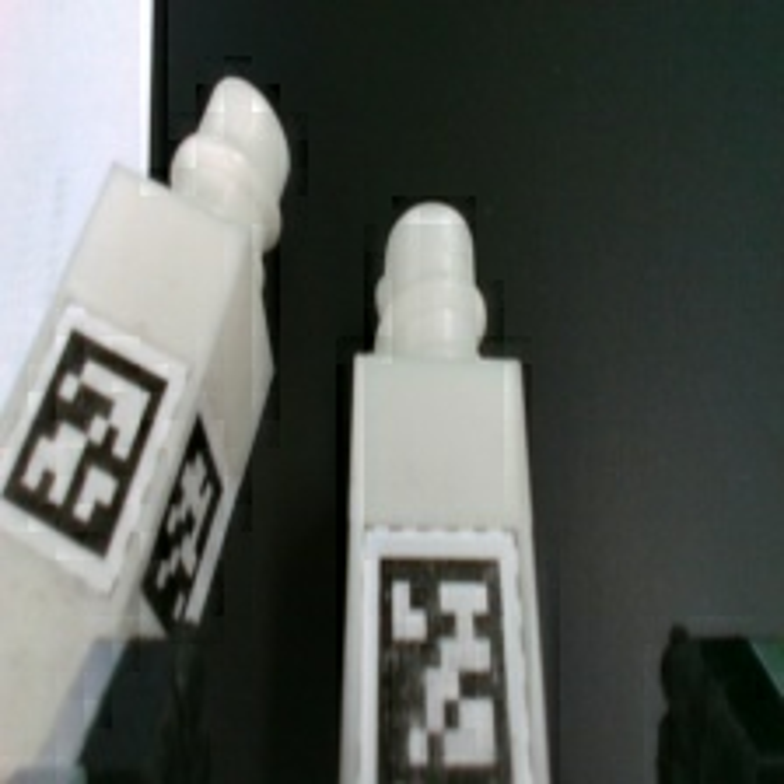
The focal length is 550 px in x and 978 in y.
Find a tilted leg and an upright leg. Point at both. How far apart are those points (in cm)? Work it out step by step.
Tilted leg: at (141, 386), depth: about 9.6 cm
Upright leg: at (439, 526), depth: about 9.2 cm
Offset in the image plane: about 5.3 cm
Depth offset = 9.6 - 9.2 = 0.4 cm
Straight-line distance = sqrt(offset in the image plane^2 + depth offset^2) = sqrt(5.3^2 + 0.4^2) = 5.3 cm
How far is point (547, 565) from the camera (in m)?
0.12
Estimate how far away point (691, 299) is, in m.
0.14
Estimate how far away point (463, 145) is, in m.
0.16
